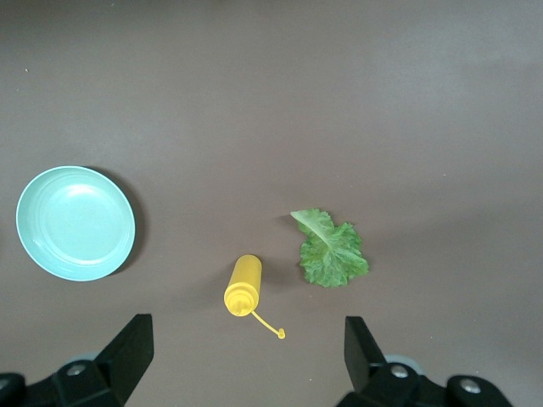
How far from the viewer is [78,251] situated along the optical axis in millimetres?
574

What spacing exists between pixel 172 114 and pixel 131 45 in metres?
0.126

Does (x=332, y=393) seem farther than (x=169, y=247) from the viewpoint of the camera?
Yes

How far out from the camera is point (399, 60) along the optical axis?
0.531 m

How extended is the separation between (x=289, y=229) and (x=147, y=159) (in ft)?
0.890

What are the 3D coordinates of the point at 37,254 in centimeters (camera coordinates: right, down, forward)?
(-40.6, 8.6, 56.0)

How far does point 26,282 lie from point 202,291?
0.321m

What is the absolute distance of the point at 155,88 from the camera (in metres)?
0.537

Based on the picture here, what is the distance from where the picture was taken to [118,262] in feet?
1.838

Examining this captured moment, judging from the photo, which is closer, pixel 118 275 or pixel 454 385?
pixel 454 385

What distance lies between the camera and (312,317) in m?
0.603

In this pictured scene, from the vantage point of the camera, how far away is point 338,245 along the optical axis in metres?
0.565

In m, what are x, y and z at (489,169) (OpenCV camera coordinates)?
(0.371, -0.062, 0.560)

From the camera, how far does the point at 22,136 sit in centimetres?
54.9

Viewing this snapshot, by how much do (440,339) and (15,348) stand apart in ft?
2.622

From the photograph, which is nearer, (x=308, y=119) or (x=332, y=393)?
(x=308, y=119)

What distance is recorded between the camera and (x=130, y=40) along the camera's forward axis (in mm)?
525
